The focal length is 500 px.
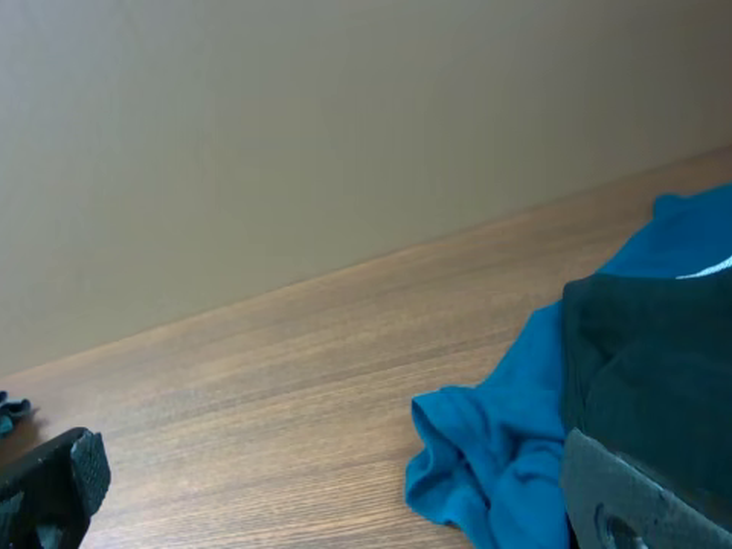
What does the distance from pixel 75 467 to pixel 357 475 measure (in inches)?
10.80

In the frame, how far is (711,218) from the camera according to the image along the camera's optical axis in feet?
1.365

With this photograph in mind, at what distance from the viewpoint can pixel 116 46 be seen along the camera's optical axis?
20.26 inches

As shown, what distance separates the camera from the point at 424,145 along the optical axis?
0.565 meters

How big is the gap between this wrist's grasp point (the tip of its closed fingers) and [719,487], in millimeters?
216

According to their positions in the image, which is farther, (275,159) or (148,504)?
(275,159)

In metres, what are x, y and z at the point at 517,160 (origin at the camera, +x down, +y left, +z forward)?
(-0.129, -0.171, 0.572)

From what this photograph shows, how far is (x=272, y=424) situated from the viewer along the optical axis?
411 millimetres

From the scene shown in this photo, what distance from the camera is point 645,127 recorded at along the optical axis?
0.555 m

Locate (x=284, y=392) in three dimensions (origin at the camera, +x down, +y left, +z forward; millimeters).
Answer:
(107, 74, 445)

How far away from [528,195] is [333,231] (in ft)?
0.771

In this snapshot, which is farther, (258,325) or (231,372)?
(258,325)

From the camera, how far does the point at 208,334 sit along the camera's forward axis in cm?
60.3

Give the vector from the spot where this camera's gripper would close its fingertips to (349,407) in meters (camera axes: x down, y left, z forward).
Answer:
(0.072, 0.007, 0.302)

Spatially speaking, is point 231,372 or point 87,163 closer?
point 231,372

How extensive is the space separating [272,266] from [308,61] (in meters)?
0.253

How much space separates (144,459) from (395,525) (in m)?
0.252

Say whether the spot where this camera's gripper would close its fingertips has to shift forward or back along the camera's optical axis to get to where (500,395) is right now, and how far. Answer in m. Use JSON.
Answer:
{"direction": "forward", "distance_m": 0.207}

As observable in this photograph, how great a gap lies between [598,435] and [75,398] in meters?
0.572

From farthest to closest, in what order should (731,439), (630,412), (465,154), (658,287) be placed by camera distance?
(465,154)
(658,287)
(630,412)
(731,439)

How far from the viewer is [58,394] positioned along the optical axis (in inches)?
23.71

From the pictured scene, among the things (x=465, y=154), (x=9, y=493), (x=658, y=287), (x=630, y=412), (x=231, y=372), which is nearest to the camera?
(x=9, y=493)

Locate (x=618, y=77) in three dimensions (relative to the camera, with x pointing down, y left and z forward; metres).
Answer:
(-0.206, -0.262, 0.529)

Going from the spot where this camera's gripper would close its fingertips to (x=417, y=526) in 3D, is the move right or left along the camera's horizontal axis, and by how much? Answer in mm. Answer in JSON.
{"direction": "right", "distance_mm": 36}

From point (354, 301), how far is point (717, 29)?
45.3cm

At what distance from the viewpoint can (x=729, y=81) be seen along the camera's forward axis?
20.92 inches

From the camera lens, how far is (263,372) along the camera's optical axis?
48.6 centimetres
